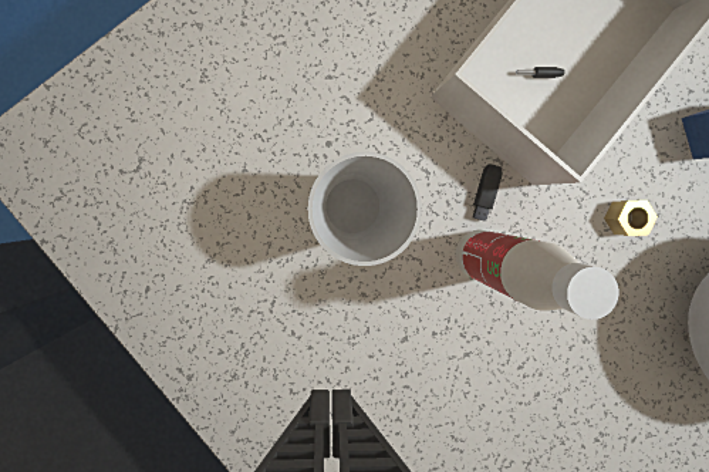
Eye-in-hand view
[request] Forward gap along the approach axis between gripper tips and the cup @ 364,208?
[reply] 204 mm
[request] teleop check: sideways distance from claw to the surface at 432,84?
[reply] 98 mm right
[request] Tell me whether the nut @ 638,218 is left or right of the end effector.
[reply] Right
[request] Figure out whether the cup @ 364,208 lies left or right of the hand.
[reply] Right
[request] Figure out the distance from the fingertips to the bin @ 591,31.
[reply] 399 mm
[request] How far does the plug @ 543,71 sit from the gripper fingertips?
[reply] 336 mm
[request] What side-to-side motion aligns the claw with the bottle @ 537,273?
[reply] 132 mm right
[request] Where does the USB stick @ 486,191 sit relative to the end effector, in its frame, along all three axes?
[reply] 146 mm right / 37 mm up / 206 mm forward
